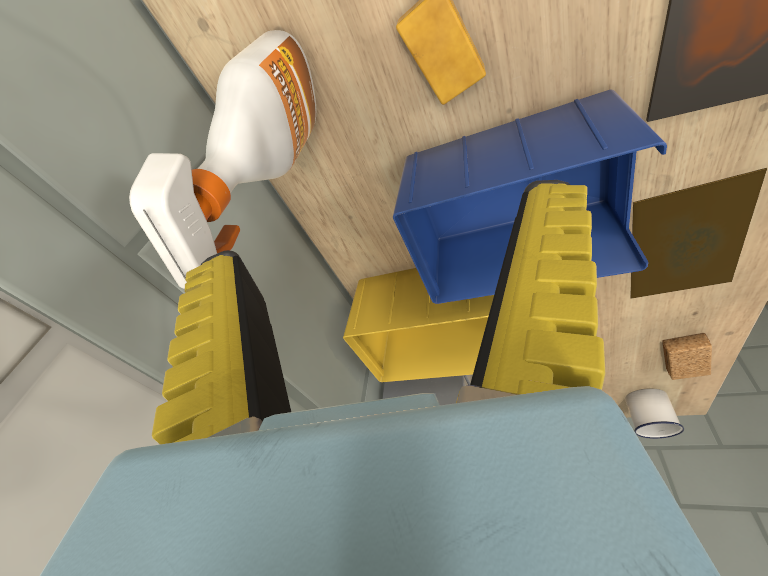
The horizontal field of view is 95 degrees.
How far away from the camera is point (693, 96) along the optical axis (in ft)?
1.168

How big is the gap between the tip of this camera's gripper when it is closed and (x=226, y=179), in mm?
179

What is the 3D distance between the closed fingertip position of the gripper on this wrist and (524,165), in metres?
0.251

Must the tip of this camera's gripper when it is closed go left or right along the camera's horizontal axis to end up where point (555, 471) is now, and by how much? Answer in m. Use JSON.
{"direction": "right", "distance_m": 0.021}

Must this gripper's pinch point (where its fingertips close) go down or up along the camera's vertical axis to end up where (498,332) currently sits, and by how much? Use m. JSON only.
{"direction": "down", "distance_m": 0.024}

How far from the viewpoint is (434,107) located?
1.304 ft

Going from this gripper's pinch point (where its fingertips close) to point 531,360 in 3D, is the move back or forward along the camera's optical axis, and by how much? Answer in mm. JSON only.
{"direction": "back", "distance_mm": 74}

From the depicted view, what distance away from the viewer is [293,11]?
1.136 ft

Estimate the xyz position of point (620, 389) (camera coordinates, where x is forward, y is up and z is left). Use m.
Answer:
(0.803, -0.230, -0.536)

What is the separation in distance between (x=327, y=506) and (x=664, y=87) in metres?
0.479

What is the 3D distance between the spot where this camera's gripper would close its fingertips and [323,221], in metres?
0.418

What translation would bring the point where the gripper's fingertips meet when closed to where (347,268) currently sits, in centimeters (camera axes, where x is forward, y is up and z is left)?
(47.0, 1.9, 6.1)

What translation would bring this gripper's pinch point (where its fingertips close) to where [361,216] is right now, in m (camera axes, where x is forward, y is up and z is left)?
(0.384, 0.091, 0.032)

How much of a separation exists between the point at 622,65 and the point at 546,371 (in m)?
0.421

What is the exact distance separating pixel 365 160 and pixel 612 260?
1.034 ft

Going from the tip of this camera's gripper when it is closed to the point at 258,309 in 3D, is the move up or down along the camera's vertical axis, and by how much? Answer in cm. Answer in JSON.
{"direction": "down", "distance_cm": 2.3}

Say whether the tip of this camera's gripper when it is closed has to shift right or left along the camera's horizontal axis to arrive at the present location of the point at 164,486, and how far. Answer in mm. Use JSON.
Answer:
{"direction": "left", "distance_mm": 30}

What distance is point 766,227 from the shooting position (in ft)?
1.509

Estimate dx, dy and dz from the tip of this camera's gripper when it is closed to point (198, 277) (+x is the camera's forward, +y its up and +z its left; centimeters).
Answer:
(-1.5, -1.1, 6.4)

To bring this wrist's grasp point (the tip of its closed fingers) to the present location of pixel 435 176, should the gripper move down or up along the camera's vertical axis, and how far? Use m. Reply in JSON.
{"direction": "up", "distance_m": 0.104}
